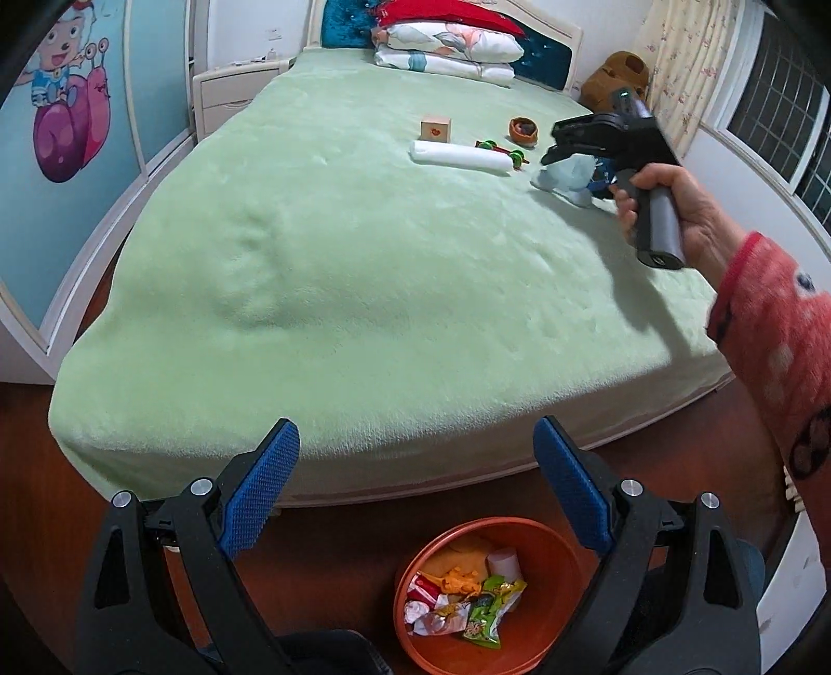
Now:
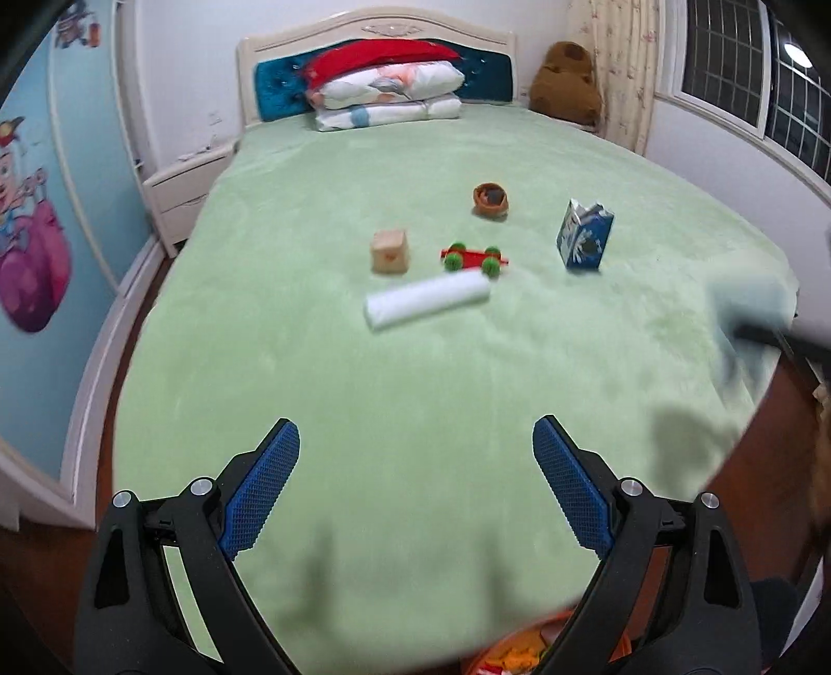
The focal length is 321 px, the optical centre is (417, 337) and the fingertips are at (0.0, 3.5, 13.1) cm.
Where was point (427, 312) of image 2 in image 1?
[459, 164]
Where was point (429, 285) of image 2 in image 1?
[465, 146]
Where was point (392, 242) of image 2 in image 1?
[439, 121]
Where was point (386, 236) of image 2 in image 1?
[434, 118]
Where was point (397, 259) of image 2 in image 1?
[440, 134]
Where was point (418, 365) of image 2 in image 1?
[446, 182]
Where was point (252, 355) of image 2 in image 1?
[304, 155]
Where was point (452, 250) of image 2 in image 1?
[485, 142]
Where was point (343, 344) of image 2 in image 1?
[387, 160]
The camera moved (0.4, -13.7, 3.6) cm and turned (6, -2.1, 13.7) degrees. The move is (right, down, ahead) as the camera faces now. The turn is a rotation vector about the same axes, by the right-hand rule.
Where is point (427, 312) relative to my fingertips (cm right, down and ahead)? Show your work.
Match in image 1: (459, 164)
Lens distortion: too large to triangulate
Estimated depth ≈ 28.7 cm
Right of the camera = (x - centre x) * depth / focal length = (427 - 417) * 28.7 / 321 = 0.9 cm
Down from the camera = (y - centre y) * depth / focal length = (312 - 337) * 28.7 / 321 = -2.2 cm
From the fingertips = (right, down, depth) - fingertips = (0.9, -2.2, 28.7) - (0.0, 3.5, 13.1) = (0.9, -5.7, 15.6) cm
Between the fingers? no
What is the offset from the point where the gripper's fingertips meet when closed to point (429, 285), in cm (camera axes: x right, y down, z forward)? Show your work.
Match in image 1: (465, 146)
Lens distortion: too large to triangulate
Estimated depth ≈ 28.7 cm
Right of the camera = (x - centre x) * depth / focal length = (429 - 417) * 28.7 / 321 = 1.1 cm
Down from the camera = (y - centre y) * depth / focal length = (285 - 337) * 28.7 / 321 = -4.6 cm
From the fingertips = (right, down, depth) - fingertips = (1.1, -4.6, 28.7) - (0.0, 3.5, 13.1) = (1.1, -8.1, 15.6) cm
Between the fingers? no
